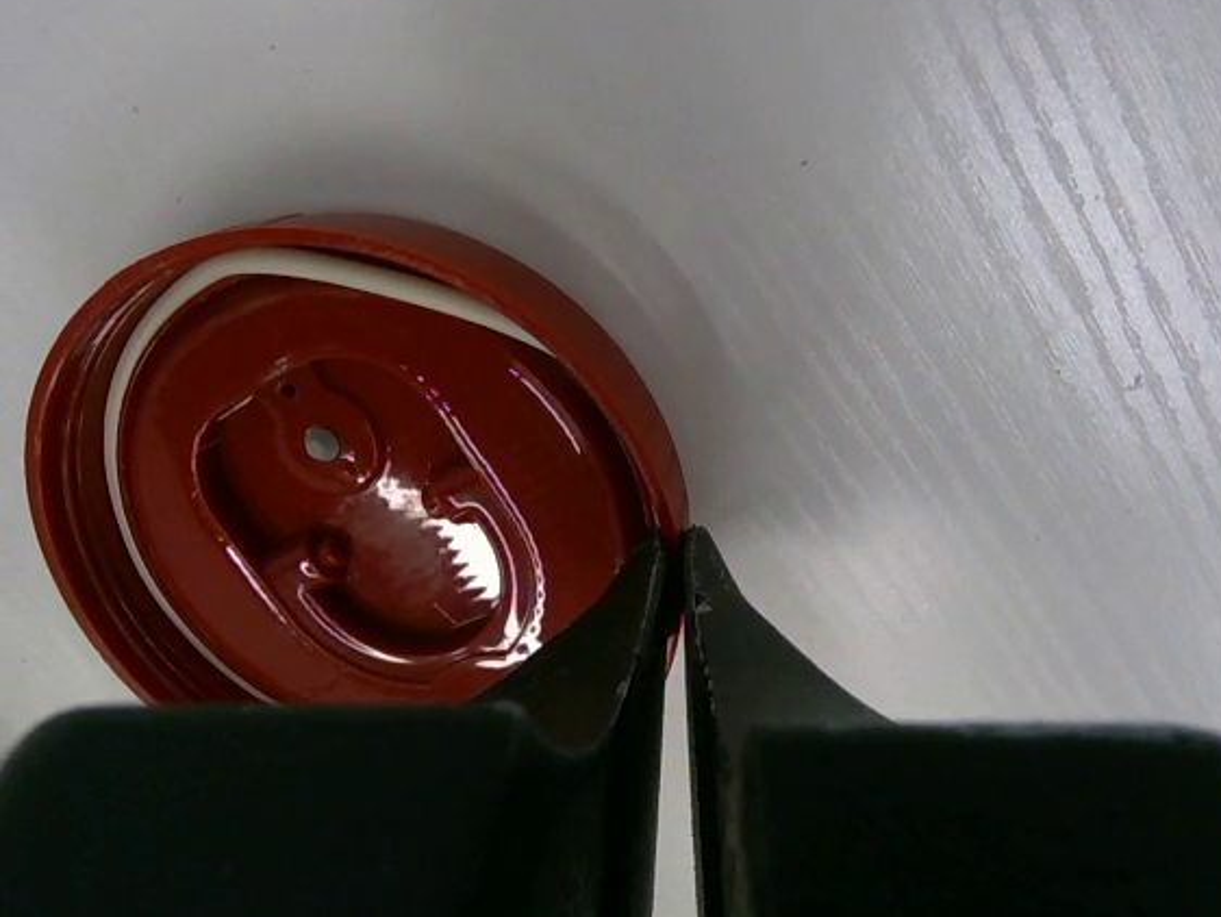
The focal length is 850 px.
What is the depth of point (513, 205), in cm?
13.5
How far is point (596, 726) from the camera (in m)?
0.070
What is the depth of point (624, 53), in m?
0.124
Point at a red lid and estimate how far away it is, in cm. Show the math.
Position in the image: (387, 461)
Edge pixels: (27, 462), (674, 453)
Size in the image = √((674 − 27)² + (462 − 453)²) = 647 px
True size ≈ 11.1 cm
Distance = focal length × true size ÷ size in the image = 850 × 11.1 ÷ 647 = 14.6 cm
